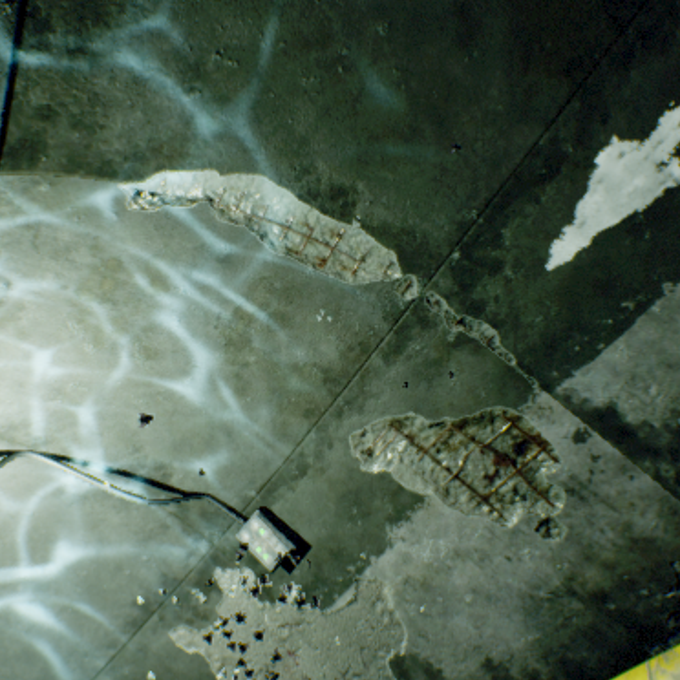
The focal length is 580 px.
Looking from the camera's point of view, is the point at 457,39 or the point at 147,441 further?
the point at 147,441

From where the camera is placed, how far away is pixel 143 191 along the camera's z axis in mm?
2988

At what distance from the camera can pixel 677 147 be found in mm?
2765

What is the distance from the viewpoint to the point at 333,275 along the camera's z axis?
360 cm

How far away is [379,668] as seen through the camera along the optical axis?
452 cm

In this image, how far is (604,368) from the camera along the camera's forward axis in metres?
3.33

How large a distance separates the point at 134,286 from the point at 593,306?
260cm

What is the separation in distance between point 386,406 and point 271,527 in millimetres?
1326

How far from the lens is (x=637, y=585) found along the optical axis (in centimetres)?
370

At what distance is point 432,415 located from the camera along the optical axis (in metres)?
3.91

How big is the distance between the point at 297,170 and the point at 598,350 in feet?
6.31

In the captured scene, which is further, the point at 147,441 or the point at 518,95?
the point at 147,441

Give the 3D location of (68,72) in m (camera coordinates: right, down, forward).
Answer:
(-1.14, -1.12, 2.35)

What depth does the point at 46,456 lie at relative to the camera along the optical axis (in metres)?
3.95

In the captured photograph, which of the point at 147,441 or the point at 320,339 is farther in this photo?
the point at 147,441

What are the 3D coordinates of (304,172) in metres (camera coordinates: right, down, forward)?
(-0.20, -0.92, 3.16)

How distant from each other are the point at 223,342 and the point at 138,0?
83.9 inches

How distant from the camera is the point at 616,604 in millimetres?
3800

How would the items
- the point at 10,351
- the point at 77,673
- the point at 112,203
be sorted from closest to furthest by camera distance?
the point at 112,203 → the point at 10,351 → the point at 77,673

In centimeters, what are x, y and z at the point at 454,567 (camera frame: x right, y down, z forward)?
(79, 158, 419)

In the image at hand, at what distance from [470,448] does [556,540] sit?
2.53 feet

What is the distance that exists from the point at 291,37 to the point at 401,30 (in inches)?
20.3

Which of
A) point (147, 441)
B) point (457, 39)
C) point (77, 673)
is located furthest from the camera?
point (77, 673)
